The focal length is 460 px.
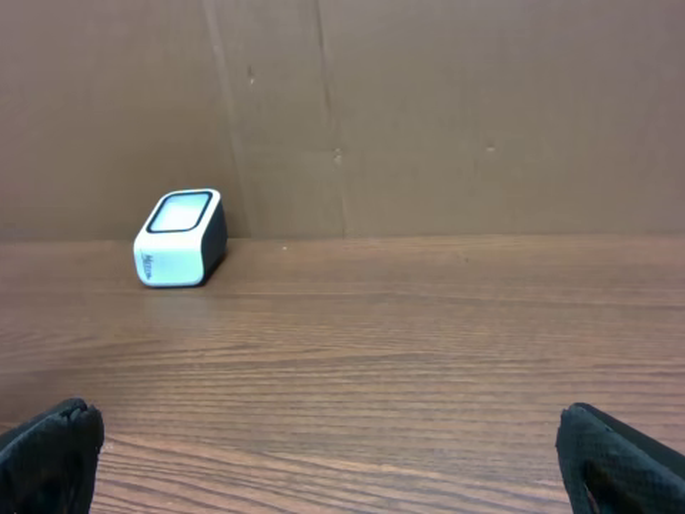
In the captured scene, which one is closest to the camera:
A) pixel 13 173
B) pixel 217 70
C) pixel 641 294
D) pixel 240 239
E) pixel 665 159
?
pixel 641 294

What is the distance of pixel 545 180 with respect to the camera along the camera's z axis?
563 mm

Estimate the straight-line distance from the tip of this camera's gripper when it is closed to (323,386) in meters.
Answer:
0.294

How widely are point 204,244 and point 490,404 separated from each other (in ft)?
1.231

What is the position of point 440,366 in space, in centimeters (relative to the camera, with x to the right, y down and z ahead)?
(8.1, 9.0, 38.5)

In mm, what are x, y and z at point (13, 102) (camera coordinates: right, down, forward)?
(-513, -242, 710)

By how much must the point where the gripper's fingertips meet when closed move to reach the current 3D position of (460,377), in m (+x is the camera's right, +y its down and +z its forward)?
(0.095, 0.062, 0.275)

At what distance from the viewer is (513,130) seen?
21.54 inches

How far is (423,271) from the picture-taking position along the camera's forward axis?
53.5 cm

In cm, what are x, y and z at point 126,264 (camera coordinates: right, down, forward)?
(-31.0, 1.1, 65.9)

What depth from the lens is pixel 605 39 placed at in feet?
1.596

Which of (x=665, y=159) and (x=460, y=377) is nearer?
(x=460, y=377)

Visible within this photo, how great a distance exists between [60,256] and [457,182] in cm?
61.1

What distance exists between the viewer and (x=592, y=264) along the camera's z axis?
0.508m

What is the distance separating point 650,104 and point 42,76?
2.646 feet

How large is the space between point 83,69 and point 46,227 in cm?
30.7

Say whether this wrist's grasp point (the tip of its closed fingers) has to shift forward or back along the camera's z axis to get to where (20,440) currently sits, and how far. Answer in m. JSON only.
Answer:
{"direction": "back", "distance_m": 0.022}

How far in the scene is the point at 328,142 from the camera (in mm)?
605

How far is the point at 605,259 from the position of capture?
1.689ft

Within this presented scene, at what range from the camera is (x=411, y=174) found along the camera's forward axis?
1.962ft

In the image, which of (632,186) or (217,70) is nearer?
(632,186)

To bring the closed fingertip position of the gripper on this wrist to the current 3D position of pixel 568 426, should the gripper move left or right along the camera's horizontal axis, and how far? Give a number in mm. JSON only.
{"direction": "right", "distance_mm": 46}

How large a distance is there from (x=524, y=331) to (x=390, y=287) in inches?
5.96

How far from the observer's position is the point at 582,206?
0.566 metres

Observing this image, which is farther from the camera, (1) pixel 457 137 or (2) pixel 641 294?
(1) pixel 457 137

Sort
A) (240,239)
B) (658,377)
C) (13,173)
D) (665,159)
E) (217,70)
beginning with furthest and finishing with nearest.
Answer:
(13,173) → (240,239) → (217,70) → (665,159) → (658,377)

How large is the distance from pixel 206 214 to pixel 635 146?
1.682 feet
